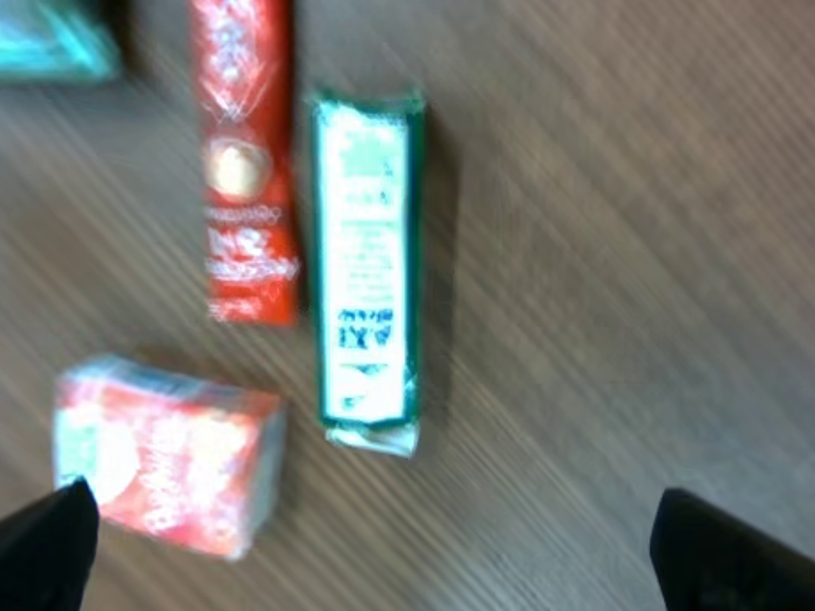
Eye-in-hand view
Relative to my fingers, the red foil stick sachet at column 240, row 13 is on my left.
Projected onto the approach axis, the distance from the fingertips to the red foil stick sachet at column 240, row 13 comes to 11.9 cm.
The along-axis distance from the fingertips to the green packet at column 366, row 130 works out to 8.5 cm.
To be in line with the green packet at column 366, row 130, the fingertips should slide 0.3 cm left.
